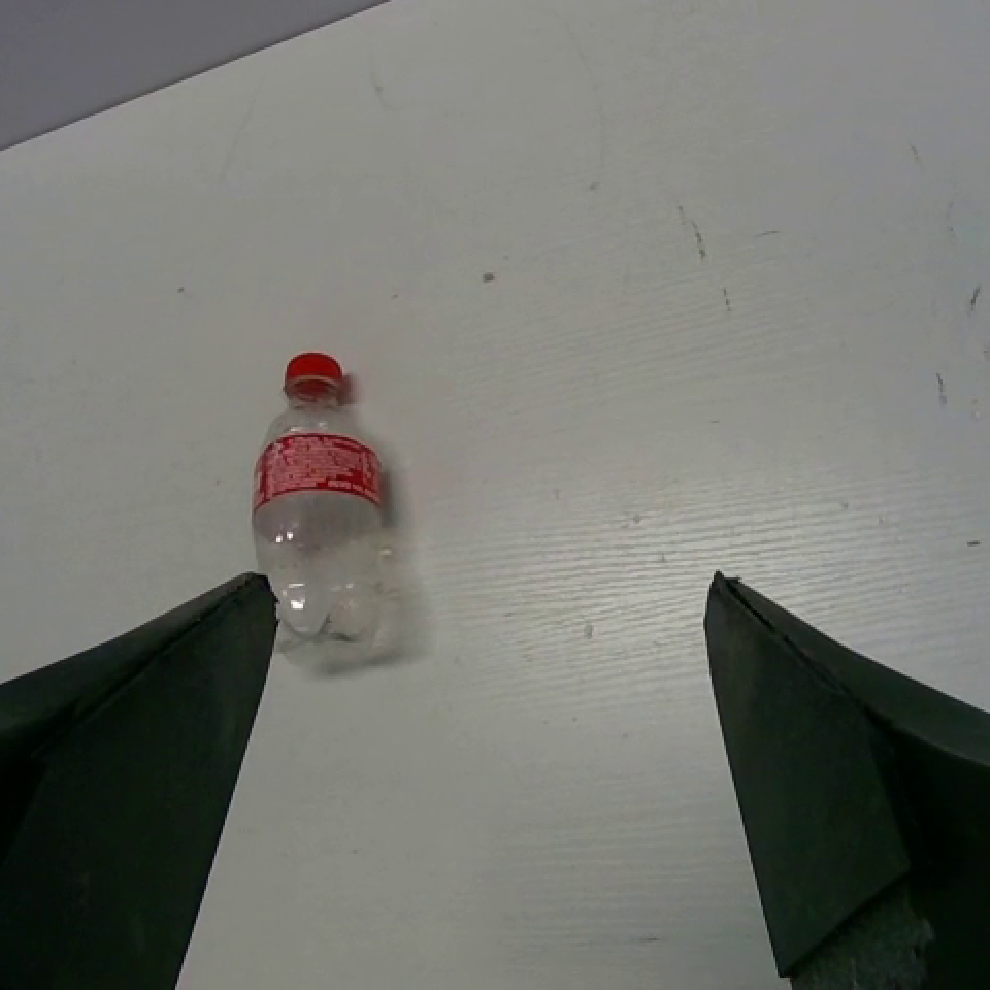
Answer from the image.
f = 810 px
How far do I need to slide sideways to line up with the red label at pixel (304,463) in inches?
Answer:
3.8 inches to the left
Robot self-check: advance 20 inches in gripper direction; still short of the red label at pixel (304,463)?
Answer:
no
